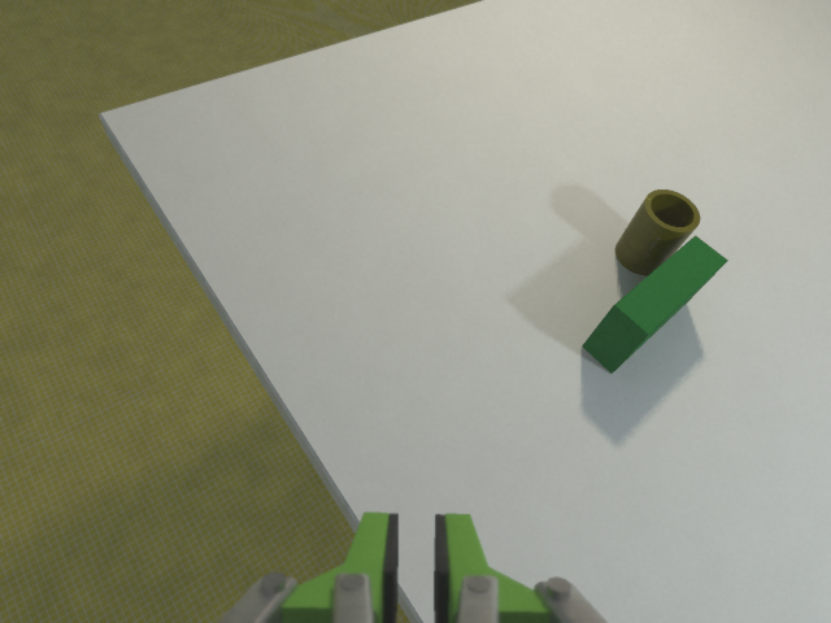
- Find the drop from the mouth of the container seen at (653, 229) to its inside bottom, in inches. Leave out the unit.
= 2
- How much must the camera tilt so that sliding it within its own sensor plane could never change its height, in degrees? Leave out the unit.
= 33
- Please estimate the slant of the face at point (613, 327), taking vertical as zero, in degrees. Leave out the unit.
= 0
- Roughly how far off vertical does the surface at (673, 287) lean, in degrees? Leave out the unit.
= 90
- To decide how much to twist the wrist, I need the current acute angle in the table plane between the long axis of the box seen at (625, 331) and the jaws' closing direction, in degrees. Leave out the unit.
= 42
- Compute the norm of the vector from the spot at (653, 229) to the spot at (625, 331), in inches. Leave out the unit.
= 4
